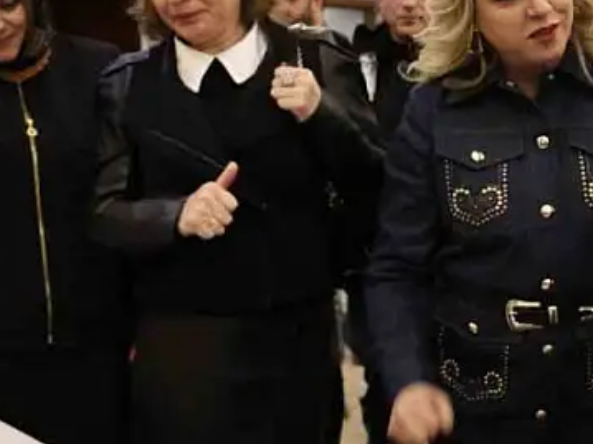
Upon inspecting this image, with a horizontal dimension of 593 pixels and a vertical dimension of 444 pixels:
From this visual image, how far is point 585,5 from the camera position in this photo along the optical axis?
1.93 metres

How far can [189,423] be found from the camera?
2130 millimetres

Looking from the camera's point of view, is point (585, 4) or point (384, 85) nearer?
point (585, 4)

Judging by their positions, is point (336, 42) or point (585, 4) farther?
point (336, 42)

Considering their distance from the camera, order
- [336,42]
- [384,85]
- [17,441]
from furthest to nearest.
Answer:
[384,85]
[336,42]
[17,441]

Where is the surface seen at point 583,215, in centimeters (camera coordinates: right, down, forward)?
(39, -1, 186)

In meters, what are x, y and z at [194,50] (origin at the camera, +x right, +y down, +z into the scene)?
(-0.16, -0.27, 2.16)

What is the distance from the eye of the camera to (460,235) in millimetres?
1902

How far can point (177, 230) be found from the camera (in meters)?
1.97

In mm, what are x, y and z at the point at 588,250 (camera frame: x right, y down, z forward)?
(398, 39, 1861)

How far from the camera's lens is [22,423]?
2.26m

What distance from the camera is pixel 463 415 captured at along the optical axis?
192 centimetres

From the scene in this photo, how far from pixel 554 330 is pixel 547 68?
1.21 ft

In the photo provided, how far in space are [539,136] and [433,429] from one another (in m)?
0.45

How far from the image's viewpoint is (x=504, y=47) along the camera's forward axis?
1905 millimetres

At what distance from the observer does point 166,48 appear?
86.9 inches

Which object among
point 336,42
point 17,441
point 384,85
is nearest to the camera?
point 17,441

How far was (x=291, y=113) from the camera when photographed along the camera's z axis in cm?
210

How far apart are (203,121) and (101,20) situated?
333 inches

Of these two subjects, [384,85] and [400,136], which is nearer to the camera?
[400,136]

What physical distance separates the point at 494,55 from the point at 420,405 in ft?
1.73

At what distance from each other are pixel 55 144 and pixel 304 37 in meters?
0.46

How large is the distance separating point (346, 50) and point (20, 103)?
56 cm
